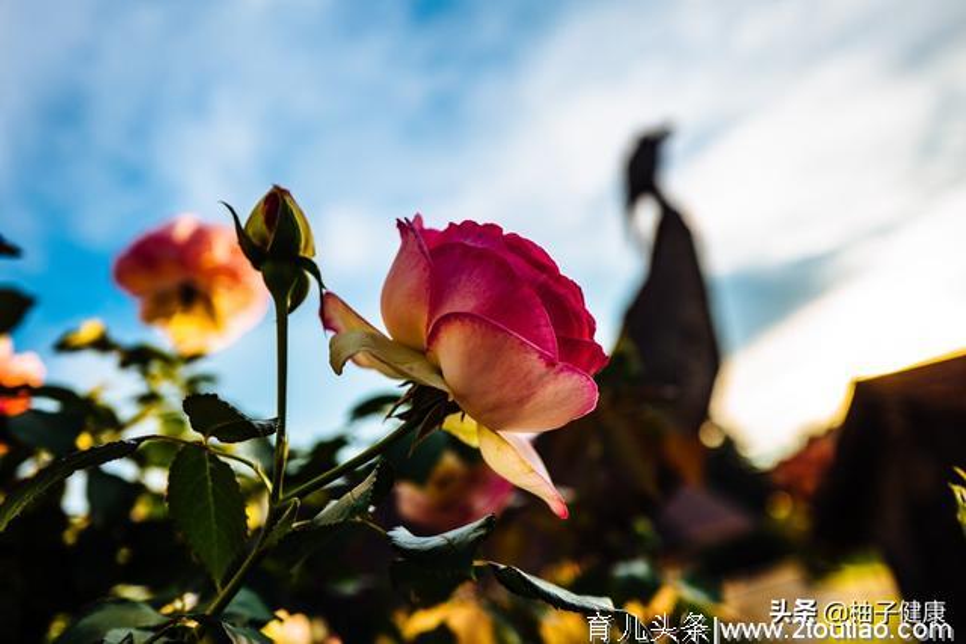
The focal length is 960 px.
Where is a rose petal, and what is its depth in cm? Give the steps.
Location: (507, 376)
Endpoints: (429, 337), (584, 414)
Span in pixels = sqrt((584 - 429)**2 + (414 - 337)**2) = 173 px
Actual span ~ 5.4 cm
Distance from the camera = focal length * actual span / span in pixels = 960 * 5.4 / 173 = 30.0 cm
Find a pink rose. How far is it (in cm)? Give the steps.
Location: (483, 340)
Endpoints: (396, 258), (574, 418)
Span in pixels = sqrt((574 - 396)**2 + (418 - 258)**2) = 239 px
Actual span ~ 7.6 cm
Distance from the camera = focal length * actual span / span in pixels = 960 * 7.6 / 239 = 30.5 cm
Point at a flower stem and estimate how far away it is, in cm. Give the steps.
Location: (278, 462)
Endpoints: (215, 616), (287, 299)
Span in pixels = sqrt((287 - 215)**2 + (616 - 299)**2) = 325 px
Actual span ~ 10.1 cm
Distance from the camera = focal length * actual span / span in pixels = 960 * 10.1 / 325 = 29.8 cm
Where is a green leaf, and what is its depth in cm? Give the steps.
Location: (207, 507)
Endpoints: (189, 445), (221, 579)
Span in pixels = sqrt((221 - 189)**2 + (579 - 445)**2) = 138 px
Actual span ~ 4.7 cm
Distance from the camera = focal length * actual span / span in pixels = 960 * 4.7 / 138 = 32.7 cm
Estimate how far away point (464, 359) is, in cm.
29.8
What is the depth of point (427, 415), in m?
0.318
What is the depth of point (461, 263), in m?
0.306
